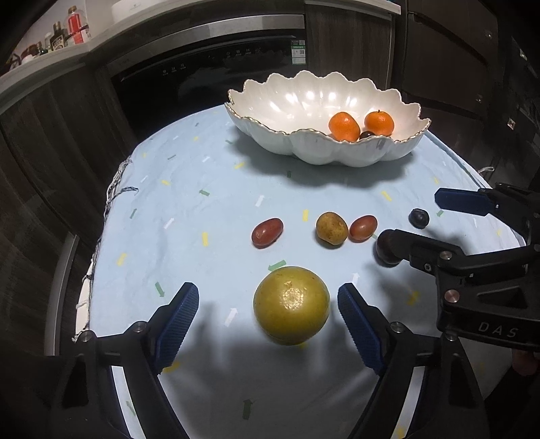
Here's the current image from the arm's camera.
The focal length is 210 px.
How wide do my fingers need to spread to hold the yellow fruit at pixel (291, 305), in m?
Just about 0.045 meters.
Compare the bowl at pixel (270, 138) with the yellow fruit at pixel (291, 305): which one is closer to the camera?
The closer one is the yellow fruit.
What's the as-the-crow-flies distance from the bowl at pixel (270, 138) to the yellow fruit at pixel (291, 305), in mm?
It's about 156 millimeters.
